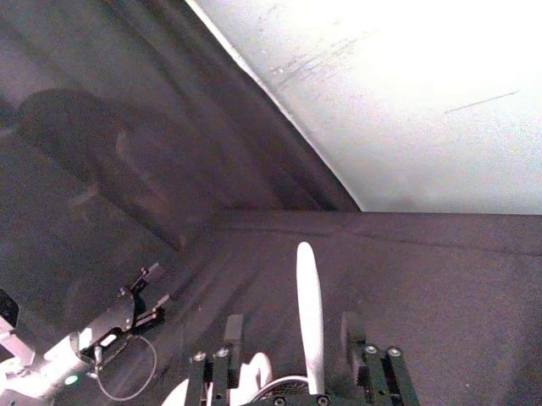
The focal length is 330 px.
> In the actual world, point 258,219 is how far from point 364,96 in centimeters? Leave out the unit.
34.4
> How much distance separates the camera from point 364,96 in centimeters? Leave out the unit.
70.6
> From the camera, how far is point 131,13 in centimeters? Leave out the unit.
79.7
> Quick one: depth of point 258,219 in centimeters? Leave out the unit.
70.4
> Estimate the true distance between point 214,347 and point 410,319. I need it in centimeters. Leave out the unit.
29.0
> I'm checking: point 113,158 further than 38 cm from the camera? (Y/N)
Y
> More than 40 cm between the camera and point 114,353? (Y/N)
Y
> dist point 113,158 to point 114,353 in centimeters? Leave out the unit.
52.7
